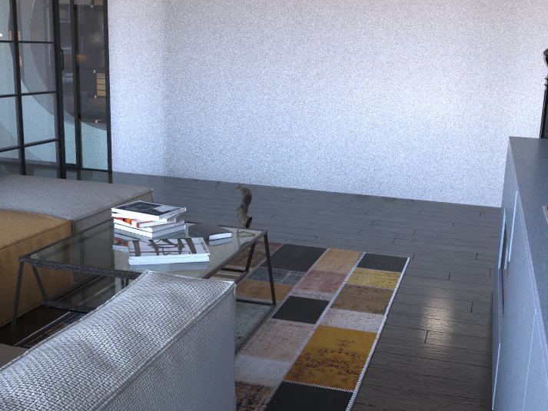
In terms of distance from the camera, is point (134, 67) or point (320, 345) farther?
point (134, 67)

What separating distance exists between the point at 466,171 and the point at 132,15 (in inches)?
129

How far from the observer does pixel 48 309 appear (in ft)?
10.7

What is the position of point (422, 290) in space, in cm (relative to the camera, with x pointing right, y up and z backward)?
(80, -45, -362)

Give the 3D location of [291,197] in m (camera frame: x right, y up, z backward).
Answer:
(0.15, 0.07, -5.77)

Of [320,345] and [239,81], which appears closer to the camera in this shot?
[320,345]

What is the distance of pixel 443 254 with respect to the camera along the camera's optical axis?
14.0 ft

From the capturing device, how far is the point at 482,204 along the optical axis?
5.65 metres

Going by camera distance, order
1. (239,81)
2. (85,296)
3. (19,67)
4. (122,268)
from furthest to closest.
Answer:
1. (239,81)
2. (19,67)
3. (85,296)
4. (122,268)

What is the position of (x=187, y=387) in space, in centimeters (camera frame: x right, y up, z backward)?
(-18, -39, -148)

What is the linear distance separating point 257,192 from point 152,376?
4575mm

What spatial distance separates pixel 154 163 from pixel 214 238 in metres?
3.64

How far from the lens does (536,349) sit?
3.60ft

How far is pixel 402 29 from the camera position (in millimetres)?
5550

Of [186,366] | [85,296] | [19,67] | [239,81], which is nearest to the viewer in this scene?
[186,366]

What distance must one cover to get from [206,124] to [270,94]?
68cm

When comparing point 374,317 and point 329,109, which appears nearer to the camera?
point 374,317

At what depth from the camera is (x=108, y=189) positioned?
4100mm

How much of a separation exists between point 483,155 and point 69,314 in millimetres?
3717

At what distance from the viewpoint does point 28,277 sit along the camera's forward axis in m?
3.13

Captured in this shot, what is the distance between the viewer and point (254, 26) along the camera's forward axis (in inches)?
234

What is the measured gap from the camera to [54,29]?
17.6 feet

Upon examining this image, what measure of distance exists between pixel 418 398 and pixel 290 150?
3.79 metres
